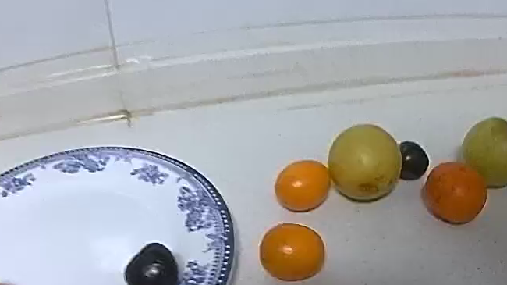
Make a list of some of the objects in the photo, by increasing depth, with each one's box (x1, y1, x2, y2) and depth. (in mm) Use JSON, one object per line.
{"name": "orange fruit", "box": [260, 223, 325, 281], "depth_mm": 253}
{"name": "orange fruit", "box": [422, 162, 488, 224], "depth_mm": 281}
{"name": "yellow-green round fruit", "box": [328, 124, 402, 201], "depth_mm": 295}
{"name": "orange fruit", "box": [275, 160, 331, 212], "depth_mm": 299}
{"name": "dark round fruit", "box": [400, 141, 430, 180], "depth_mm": 325}

